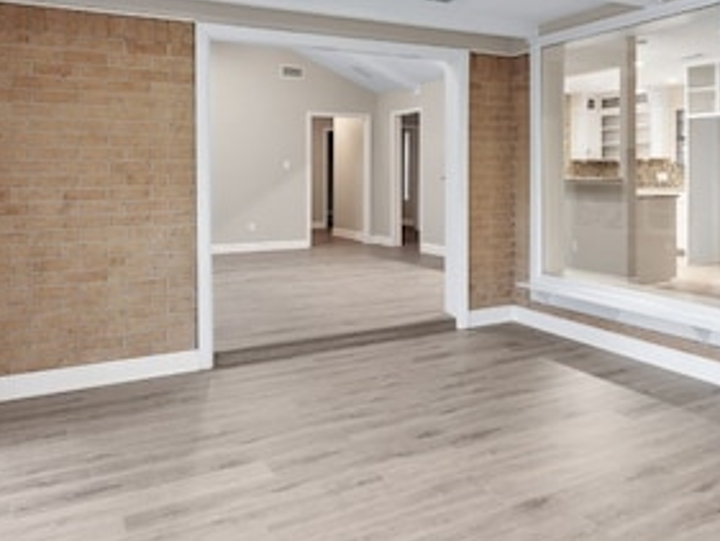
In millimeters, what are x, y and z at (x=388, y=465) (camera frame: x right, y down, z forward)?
(156, 872, 3558)

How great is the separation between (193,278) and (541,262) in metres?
2.66

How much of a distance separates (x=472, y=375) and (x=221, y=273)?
5339mm

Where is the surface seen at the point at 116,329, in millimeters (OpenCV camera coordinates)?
(-1449, 350, 5226)

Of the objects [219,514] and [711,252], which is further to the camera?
[711,252]

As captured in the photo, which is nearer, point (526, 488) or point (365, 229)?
point (526, 488)

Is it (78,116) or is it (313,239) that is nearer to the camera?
(78,116)

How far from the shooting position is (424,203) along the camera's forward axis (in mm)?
11444

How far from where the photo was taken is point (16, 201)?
16.2 feet

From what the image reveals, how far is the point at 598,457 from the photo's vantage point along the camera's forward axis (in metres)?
3.45

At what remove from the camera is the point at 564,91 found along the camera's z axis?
5.98 metres

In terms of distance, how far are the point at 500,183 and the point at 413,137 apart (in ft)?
22.1

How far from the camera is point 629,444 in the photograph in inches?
141

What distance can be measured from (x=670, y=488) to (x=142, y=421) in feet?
9.06

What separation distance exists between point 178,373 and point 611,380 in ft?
9.18

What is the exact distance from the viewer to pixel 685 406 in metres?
4.05

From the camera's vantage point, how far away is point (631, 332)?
5208mm

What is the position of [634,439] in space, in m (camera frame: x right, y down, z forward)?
(1.36, 0.84, 3.64)

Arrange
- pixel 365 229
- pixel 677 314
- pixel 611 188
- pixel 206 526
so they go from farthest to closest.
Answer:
pixel 365 229
pixel 611 188
pixel 677 314
pixel 206 526

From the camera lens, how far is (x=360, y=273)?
9.29 m

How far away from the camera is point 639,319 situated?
5.07m

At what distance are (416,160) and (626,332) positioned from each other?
26.3ft

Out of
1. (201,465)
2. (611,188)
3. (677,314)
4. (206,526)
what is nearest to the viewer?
(206,526)
